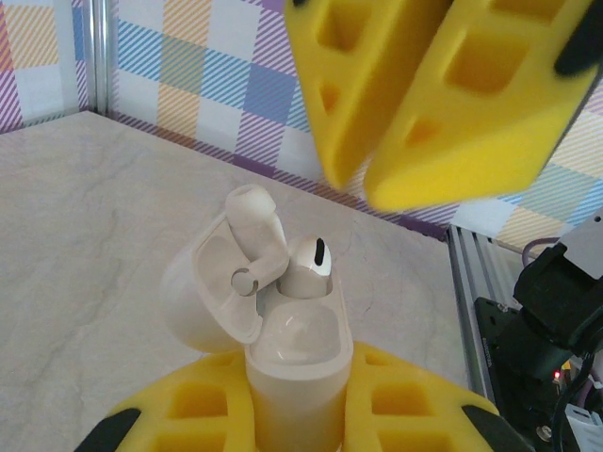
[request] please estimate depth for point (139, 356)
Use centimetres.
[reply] about 31.6 centimetres
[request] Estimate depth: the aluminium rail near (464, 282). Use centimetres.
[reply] about 53.8 centimetres
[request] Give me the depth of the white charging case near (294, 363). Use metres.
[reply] about 0.065 metres
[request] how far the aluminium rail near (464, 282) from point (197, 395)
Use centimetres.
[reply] about 54.1 centimetres
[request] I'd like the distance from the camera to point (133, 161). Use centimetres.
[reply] about 58.5 centimetres
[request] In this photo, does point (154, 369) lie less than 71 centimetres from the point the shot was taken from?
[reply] yes
